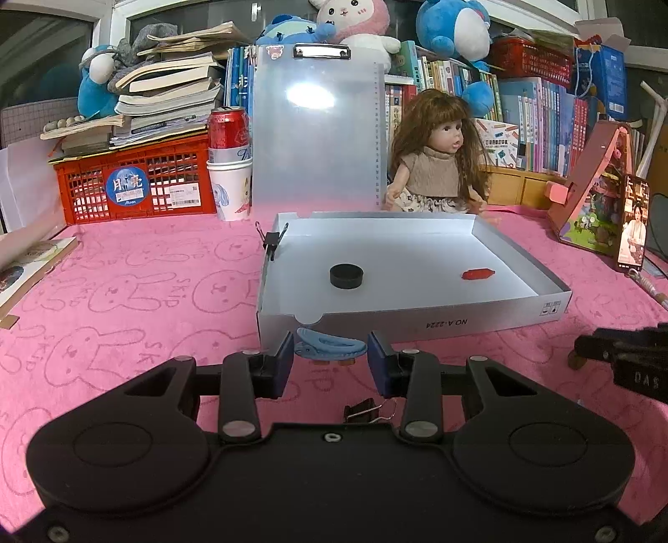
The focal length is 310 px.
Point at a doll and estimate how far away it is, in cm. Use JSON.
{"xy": [434, 163], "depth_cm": 48.9}
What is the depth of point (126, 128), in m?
0.433
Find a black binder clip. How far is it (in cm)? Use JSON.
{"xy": [272, 242], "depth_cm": 33.0}
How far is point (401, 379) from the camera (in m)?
0.097
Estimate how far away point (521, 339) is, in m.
0.241
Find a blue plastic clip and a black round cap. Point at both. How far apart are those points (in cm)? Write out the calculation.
Blue plastic clip: at (329, 347), depth ≈ 15.7 cm
Black round cap: at (346, 276), depth ≈ 31.2 cm
Offset across the image ≈ 3.4 cm
Depth offset = 31.2 − 15.7 = 15.5 cm
Straight-line distance = √(offset across the image² + depth offset²) = √(3.4² + 15.5²) = 15.9 cm
